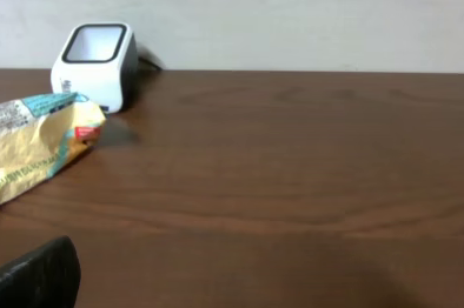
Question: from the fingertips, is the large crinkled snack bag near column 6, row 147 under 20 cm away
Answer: No

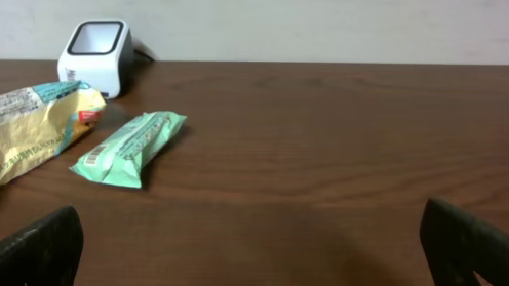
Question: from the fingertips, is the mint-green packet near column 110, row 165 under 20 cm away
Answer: No

